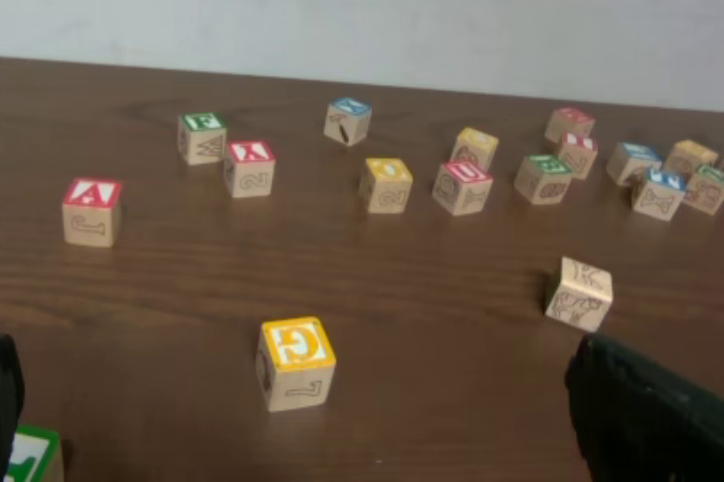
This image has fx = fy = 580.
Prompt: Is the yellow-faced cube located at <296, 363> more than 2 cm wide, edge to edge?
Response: yes

